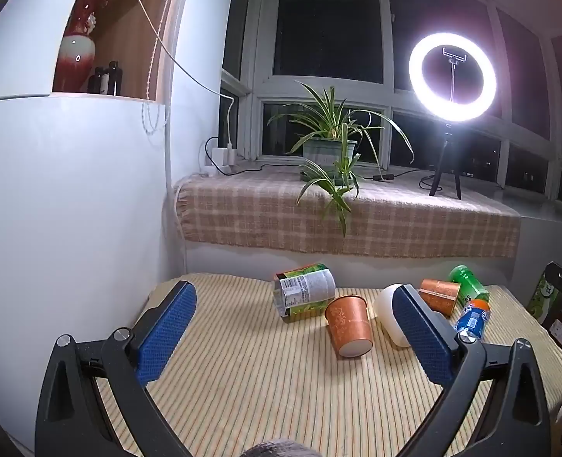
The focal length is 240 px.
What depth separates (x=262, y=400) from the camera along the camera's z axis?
0.25 m

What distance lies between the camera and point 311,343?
0.35 metres

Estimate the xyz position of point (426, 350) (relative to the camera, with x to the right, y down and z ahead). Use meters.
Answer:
(0.051, 0.045, 0.066)

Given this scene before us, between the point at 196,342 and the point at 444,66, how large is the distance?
2.792 feet

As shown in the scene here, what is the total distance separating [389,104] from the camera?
3.328 feet

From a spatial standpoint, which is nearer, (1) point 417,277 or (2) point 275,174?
(1) point 417,277

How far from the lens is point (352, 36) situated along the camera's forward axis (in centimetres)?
92.2

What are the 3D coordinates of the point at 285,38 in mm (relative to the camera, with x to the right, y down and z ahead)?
(12, -1016, 978)

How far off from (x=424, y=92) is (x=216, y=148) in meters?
0.63

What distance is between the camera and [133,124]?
0.36 meters

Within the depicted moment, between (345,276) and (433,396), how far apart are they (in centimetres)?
34.6

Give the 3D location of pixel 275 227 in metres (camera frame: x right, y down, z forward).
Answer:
(-0.013, -0.003, 0.515)

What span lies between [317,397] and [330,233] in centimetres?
33.4

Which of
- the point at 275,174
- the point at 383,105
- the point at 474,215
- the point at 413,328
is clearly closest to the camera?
the point at 413,328

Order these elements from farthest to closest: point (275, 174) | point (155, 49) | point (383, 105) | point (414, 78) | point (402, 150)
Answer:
point (402, 150) → point (383, 105) → point (275, 174) → point (414, 78) → point (155, 49)

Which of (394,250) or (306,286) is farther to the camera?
(394,250)

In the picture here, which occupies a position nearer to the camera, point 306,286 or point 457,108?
point 306,286

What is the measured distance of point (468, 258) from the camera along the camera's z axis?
0.48 meters

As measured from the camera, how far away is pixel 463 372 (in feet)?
0.14

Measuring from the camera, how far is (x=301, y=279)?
1.287ft

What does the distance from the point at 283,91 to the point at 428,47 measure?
79.1 cm

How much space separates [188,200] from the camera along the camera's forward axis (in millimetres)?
520

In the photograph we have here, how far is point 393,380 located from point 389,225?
321mm
